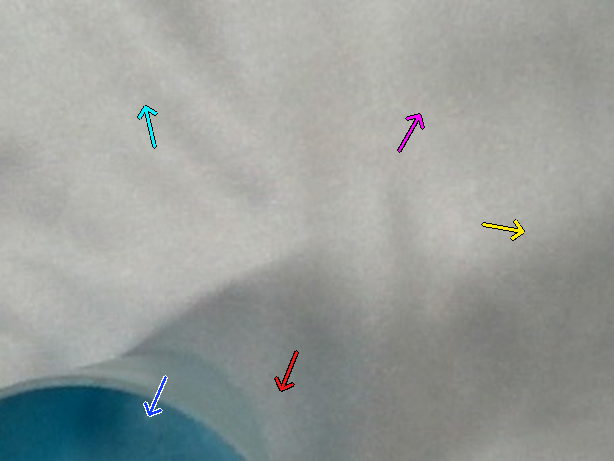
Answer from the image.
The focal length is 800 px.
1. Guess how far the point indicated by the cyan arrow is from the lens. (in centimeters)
I'd say 21.4 cm.
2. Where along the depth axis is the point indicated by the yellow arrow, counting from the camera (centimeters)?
It's about 21.6 cm away.
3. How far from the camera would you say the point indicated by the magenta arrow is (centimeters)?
Close to 21.5 cm.
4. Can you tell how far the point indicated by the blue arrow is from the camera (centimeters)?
I'd say 21.3 cm.
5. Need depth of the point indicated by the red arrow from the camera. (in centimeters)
The point indicated by the red arrow sits about 21.7 cm away.
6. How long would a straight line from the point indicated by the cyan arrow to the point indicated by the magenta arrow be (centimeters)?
Around 7.3 cm, point to point.
